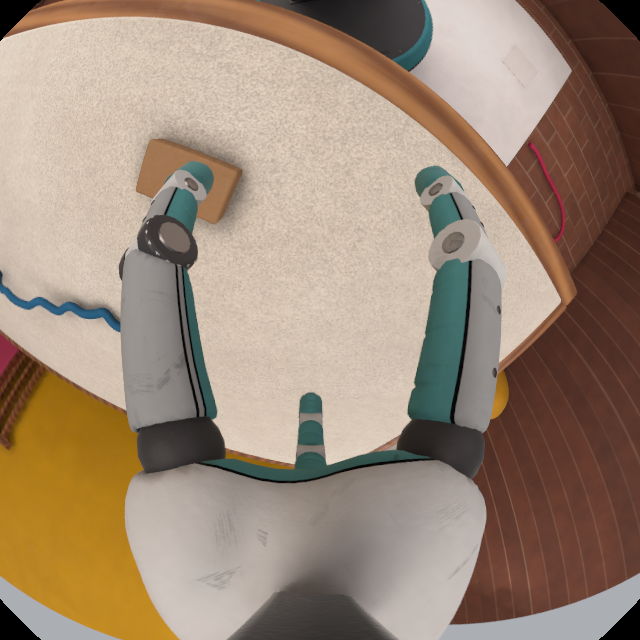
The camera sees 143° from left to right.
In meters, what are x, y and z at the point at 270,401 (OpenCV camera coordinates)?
(-0.127, 0.209, 0.625)

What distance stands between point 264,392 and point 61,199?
0.629 meters

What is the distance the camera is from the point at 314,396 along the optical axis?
19.3 centimetres

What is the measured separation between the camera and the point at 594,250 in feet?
3.282

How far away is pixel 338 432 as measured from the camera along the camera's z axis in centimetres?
74.8

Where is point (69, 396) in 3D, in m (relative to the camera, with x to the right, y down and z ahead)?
(-1.620, 0.495, 1.032)

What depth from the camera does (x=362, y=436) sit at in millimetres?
775

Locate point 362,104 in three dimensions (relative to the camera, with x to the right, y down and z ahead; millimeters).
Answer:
(53, -271, 238)

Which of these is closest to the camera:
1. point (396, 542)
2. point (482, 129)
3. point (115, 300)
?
point (396, 542)

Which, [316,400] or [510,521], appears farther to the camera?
[510,521]

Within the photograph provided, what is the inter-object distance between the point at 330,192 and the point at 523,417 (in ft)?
5.922

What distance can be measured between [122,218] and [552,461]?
2.071 meters

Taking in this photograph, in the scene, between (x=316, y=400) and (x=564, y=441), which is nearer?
(x=316, y=400)

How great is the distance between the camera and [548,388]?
1.138m

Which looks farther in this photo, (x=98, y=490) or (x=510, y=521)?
(x=510, y=521)

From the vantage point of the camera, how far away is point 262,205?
12.82 inches

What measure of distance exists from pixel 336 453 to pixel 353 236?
80.4 cm

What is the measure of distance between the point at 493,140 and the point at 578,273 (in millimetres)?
1198

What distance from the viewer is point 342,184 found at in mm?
310

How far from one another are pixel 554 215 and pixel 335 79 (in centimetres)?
155.9

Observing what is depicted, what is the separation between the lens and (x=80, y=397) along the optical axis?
1.086 m

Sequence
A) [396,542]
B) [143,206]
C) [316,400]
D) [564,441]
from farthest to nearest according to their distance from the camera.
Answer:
1. [564,441]
2. [143,206]
3. [316,400]
4. [396,542]

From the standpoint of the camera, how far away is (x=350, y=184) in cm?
31.0
